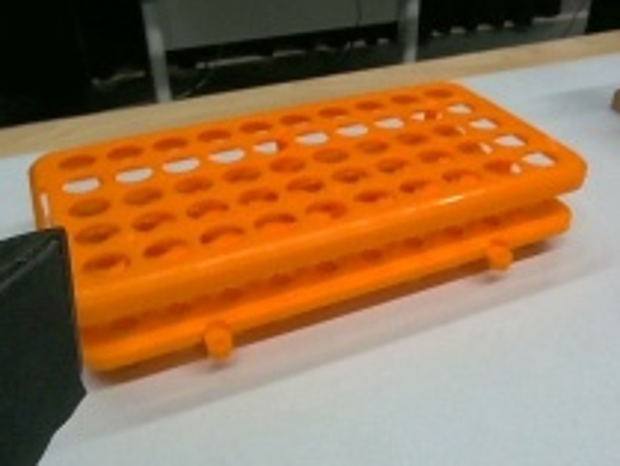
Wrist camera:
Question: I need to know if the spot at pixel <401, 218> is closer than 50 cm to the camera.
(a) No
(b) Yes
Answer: b

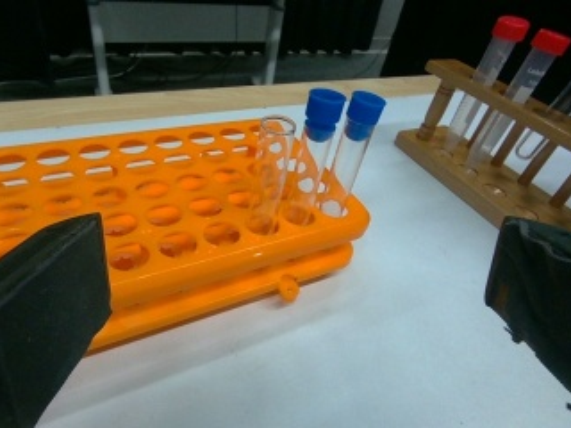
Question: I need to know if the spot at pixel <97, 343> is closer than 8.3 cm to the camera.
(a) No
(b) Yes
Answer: a

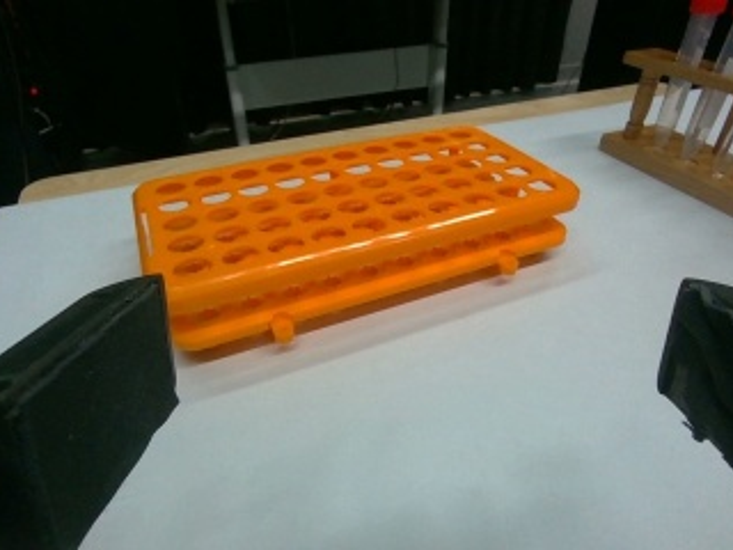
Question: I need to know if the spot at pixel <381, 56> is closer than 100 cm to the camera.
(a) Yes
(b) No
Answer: b

